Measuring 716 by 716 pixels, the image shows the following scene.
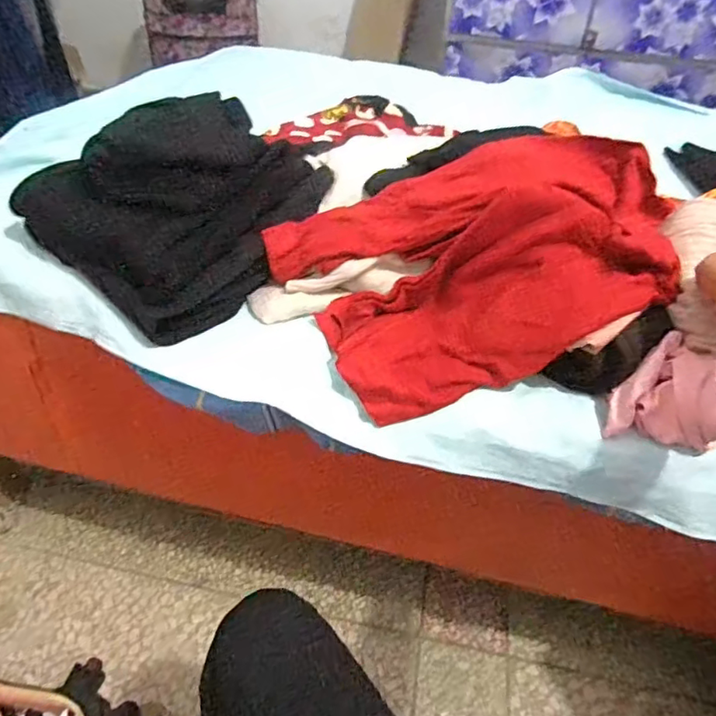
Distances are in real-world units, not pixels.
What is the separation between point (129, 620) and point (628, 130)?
159.5 centimetres

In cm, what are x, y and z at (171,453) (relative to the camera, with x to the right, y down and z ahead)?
(-33.6, 17.3, 103.1)

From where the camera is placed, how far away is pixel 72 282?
64.2 cm

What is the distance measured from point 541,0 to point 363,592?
1711 mm

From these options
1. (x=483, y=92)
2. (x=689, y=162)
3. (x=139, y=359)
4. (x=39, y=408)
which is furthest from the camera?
(x=483, y=92)

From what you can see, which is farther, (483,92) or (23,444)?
(483,92)

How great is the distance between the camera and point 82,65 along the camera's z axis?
7.660 feet

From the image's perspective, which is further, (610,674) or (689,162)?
(689,162)

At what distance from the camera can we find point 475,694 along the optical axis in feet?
2.718

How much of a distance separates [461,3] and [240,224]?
1.475 m

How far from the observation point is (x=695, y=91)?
1.772 m

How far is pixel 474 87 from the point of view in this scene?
1.516 m

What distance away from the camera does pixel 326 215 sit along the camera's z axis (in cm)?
66.2

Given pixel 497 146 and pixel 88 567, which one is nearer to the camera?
pixel 497 146

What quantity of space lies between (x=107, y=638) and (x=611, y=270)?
3.002 ft

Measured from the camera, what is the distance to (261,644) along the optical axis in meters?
0.515

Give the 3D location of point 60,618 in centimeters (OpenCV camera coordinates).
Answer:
(-48.4, 42.4, 93.2)

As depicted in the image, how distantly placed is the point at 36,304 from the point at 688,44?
6.269ft

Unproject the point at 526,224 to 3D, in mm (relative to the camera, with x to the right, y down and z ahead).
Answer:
(171, -136, 582)

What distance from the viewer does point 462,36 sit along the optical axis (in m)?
1.817

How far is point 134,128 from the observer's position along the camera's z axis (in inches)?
27.42

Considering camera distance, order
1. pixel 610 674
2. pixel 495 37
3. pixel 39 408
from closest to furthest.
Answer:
pixel 610 674, pixel 39 408, pixel 495 37

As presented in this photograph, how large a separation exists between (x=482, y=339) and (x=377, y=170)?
0.316 meters
